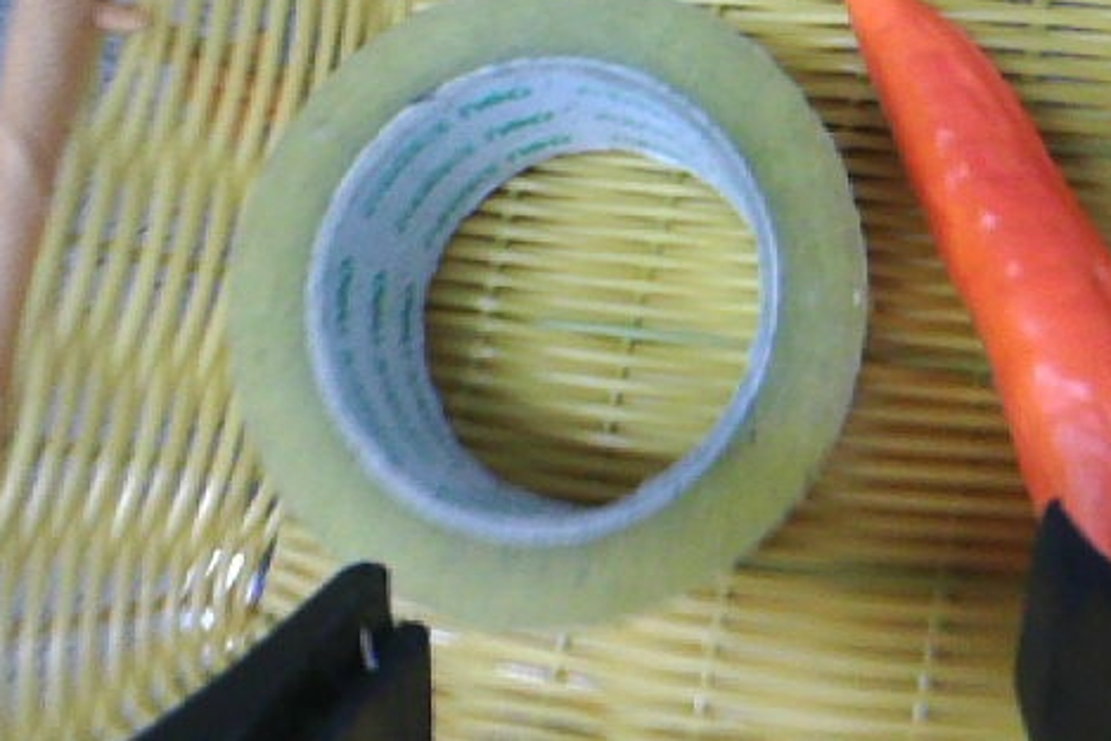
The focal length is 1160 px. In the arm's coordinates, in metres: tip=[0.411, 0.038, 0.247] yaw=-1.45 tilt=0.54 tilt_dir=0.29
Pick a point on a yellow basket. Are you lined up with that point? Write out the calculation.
Yellow basket: at (787, 739)
Where the gripper would land: (781, 578)
Error right in the image ≈ 0.000 m
Error up in the image ≈ -0.030 m
Image right, in the arm's axes = (cos(yaw), sin(yaw)) = (cos(-1.45), sin(-1.45)) = (0.121, -0.993)
Image up, in the arm's axes = (-sin(yaw), cos(yaw)) = (0.993, 0.121)
Move = error right × image right + error up × image up = 0.000 × (0.121, -0.993) + (-0.030) × (0.993, 0.121) = (-0.030, -0.004) m
Goal = tip + move = (0.411, 0.038) + (-0.030, -0.004) = (0.381, 0.034) m
Distance to move = √((-0.030)² + (-0.004)²) = 0.030 m
Lined up (within 0.02 m)? 0.030 ≥ 0.02, so no
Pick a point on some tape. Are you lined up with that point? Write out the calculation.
Tape: at (508, 76)
Where the gripper would land: (781, 578)
Error right in the image ≈ -0.042 m
Error up in the image ≈ 0.090 m
Image right, in the arm's axes = (cos(yaw), sin(yaw)) = (cos(-1.45), sin(-1.45)) = (0.121, -0.993)
Image up, in the arm's axes = (-sin(yaw), cos(yaw)) = (0.993, 0.121)
Move = error right × image right + error up × image up = -0.042 × (0.121, -0.993) + 0.090 × (0.993, 0.121) = (0.084, 0.053) m
Goal = tip + move = (0.411, 0.038) + (0.084, 0.053) = (0.495, 0.091) m
Distance to move = √(0.084² + 0.053²) = 0.099 m
Lined up (within 0.02 m)? 0.099 ≥ 0.02, so no
